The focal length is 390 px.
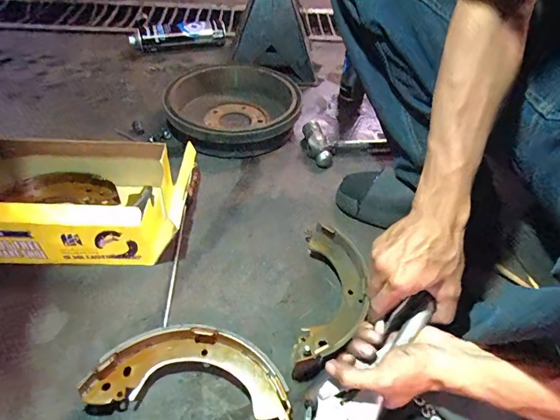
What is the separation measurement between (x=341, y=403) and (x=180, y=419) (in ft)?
0.606

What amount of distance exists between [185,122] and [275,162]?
0.194 metres

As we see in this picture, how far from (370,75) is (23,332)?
1.969 feet

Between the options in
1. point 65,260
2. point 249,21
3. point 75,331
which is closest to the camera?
point 75,331

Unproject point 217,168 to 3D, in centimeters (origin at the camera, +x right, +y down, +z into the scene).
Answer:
(-12.5, -8.2, 77.2)

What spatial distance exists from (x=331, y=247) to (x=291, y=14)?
719 millimetres

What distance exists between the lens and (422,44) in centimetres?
50.6

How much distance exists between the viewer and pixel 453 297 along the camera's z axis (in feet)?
1.370

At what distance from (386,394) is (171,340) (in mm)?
256

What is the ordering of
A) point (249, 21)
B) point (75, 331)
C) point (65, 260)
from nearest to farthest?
point (75, 331) < point (65, 260) < point (249, 21)

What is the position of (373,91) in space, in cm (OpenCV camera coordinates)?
(14.5, -18.5, 60.3)

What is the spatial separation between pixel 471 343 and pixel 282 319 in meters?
0.240

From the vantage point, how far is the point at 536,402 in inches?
12.92

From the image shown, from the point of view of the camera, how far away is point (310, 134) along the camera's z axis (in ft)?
2.681

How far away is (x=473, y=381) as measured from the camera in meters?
0.359

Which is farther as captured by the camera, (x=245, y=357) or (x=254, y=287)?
(x=254, y=287)

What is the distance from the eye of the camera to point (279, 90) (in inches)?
38.19

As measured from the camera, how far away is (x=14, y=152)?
0.630m

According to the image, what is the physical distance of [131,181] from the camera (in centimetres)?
70.8

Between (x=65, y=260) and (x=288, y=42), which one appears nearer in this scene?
(x=65, y=260)

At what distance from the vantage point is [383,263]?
41.7 centimetres

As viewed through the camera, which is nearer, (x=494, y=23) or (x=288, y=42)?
(x=494, y=23)

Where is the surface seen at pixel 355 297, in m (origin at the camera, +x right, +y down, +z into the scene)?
(0.103, 0.120, 0.532)
